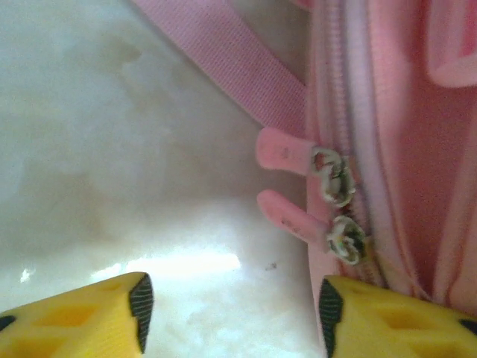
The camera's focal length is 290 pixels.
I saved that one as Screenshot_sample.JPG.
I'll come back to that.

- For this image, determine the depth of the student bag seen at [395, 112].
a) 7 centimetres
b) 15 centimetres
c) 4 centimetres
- a
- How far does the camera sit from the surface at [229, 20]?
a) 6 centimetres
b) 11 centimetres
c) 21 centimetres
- b
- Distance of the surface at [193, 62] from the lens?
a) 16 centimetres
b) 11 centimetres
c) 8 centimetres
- b
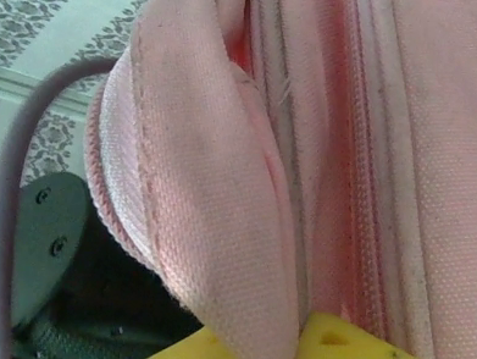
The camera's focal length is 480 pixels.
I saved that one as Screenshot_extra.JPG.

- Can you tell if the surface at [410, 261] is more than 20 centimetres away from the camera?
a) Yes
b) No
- b
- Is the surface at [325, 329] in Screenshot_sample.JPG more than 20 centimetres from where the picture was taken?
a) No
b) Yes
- a
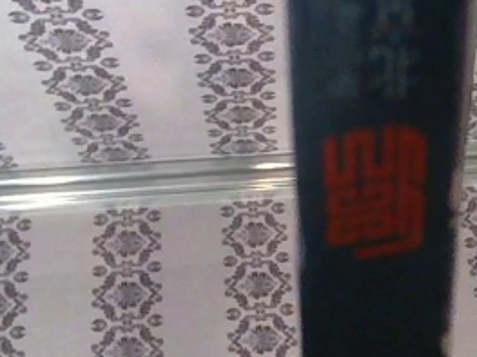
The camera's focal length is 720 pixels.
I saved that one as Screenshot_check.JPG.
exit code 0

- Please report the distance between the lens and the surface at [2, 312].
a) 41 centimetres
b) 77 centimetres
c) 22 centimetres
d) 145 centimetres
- b
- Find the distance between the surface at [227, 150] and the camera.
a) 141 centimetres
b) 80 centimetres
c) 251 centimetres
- b
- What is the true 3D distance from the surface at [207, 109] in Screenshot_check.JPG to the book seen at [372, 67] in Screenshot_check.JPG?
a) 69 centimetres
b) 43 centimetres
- a
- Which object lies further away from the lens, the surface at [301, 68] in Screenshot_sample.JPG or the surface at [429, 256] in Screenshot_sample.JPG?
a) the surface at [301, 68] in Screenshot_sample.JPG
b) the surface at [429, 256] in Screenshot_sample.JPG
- a
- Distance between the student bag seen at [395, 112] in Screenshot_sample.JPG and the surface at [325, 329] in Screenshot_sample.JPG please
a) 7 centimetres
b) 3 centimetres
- a
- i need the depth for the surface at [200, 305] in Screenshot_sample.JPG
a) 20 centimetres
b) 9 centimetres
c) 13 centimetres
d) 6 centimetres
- c
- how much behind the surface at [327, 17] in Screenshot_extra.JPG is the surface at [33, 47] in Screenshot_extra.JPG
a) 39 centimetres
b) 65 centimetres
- b
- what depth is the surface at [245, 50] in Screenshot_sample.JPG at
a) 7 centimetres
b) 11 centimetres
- b
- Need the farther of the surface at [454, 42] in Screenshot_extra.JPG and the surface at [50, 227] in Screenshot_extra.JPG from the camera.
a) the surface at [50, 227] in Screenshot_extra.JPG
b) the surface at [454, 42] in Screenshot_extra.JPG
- a
